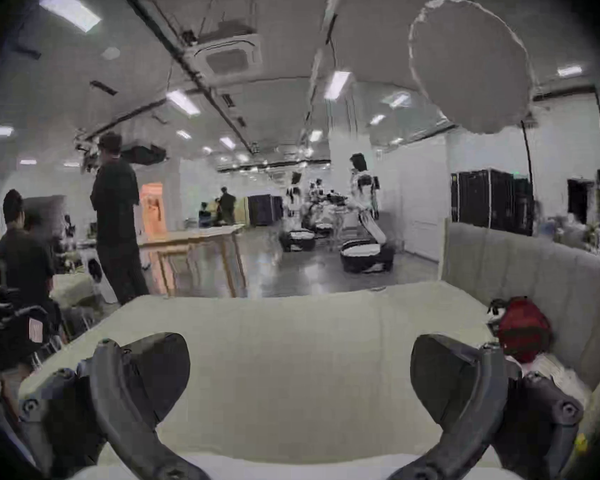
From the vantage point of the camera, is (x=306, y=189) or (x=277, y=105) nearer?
(x=306, y=189)

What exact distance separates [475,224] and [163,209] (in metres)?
8.837

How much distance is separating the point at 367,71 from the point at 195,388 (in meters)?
7.211

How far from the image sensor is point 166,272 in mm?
3113

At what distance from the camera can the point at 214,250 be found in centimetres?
477.5

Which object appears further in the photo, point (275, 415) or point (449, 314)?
point (449, 314)

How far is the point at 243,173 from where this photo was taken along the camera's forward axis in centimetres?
768.7

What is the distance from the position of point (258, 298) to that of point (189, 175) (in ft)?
23.056

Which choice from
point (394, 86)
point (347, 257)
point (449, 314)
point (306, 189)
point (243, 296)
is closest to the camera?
point (449, 314)

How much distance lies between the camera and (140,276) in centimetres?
133.6

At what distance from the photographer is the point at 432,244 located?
243.6 cm

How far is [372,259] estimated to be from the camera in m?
2.341

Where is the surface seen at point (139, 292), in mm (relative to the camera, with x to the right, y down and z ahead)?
(-1351, 441, 1296)

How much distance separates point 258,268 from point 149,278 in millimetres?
1988

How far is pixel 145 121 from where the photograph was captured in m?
5.263

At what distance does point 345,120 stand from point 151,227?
7.621m

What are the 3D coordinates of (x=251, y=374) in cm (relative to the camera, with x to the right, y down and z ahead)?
(-15.0, 41.2, 51.7)

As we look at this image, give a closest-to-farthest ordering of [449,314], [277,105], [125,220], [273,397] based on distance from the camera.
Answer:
[273,397] → [449,314] → [125,220] → [277,105]

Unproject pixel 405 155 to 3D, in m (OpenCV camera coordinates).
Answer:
(1.650, -1.323, 2.688)

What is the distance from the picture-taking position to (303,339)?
2.241 ft

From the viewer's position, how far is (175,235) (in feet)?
6.370

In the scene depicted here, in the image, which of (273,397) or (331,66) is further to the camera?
(331,66)

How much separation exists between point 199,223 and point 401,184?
5.778 meters
